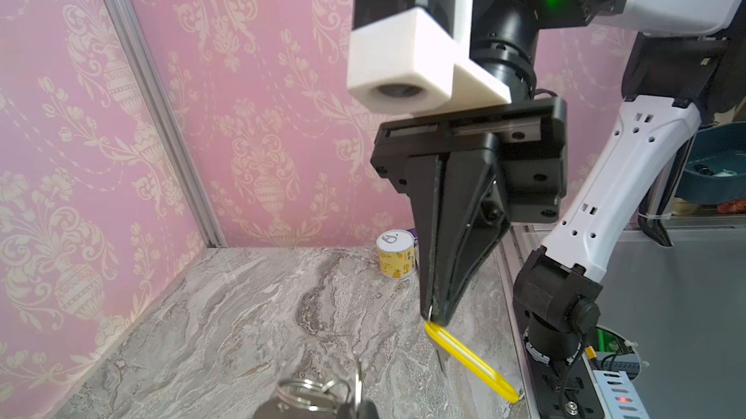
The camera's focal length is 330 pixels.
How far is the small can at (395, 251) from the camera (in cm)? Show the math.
True size ≈ 9.3 cm
Edge pixels: (395, 229), (397, 278)
Size in pixels = √((397 − 395)² + (278 − 229)²) = 49 px
Distance = focal length × true size ÷ size in pixels = 330 × 9.3 ÷ 49 = 62.6 cm
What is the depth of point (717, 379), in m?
0.408
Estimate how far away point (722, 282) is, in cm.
52.3
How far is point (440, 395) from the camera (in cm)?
44.8
